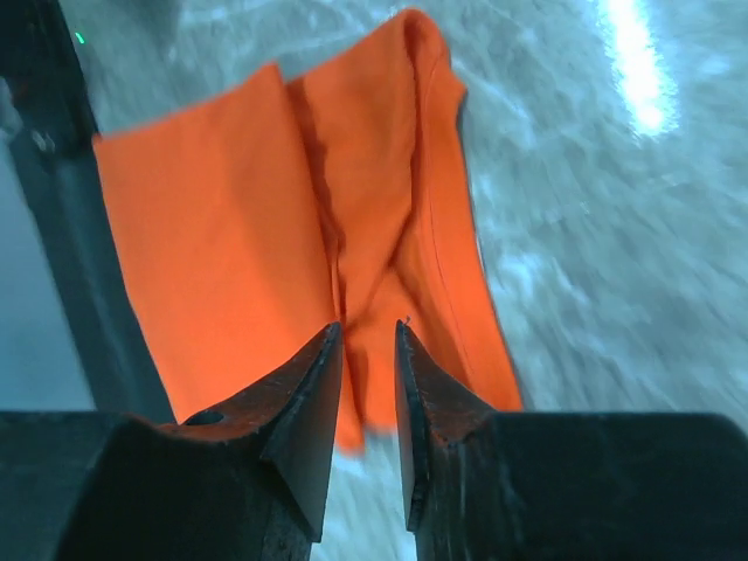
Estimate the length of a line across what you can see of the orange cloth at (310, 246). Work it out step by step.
Actual size ≈ 21.7 cm
Edges: (264, 68), (362, 446)
Size in the image = √((362 − 264)² + (446 − 68)²) = 390 px
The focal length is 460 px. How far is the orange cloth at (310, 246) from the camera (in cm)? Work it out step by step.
Depth = focal length × actual size / size in the image = 460 × 21.7 / 390 = 25.6 cm
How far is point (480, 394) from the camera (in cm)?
24.2
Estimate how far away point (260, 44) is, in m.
0.278
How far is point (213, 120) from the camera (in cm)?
26.0
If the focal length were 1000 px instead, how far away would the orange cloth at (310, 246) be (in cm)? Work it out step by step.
Depth = focal length × actual size / size in the image = 1000 × 21.7 / 390 = 55.6 cm
